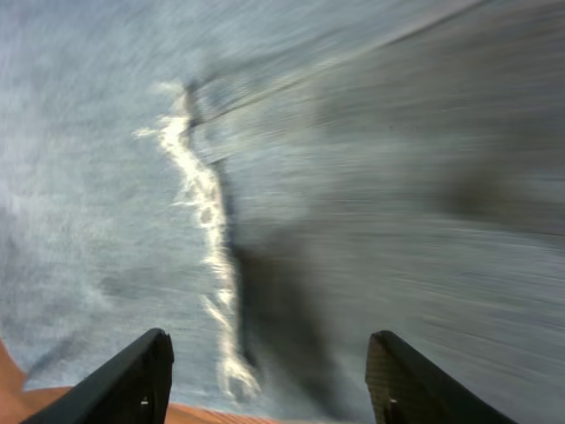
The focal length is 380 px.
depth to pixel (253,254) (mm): 177
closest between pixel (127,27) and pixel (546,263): pixel (546,263)
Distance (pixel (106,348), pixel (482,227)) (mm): 241
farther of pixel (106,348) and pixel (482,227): pixel (106,348)
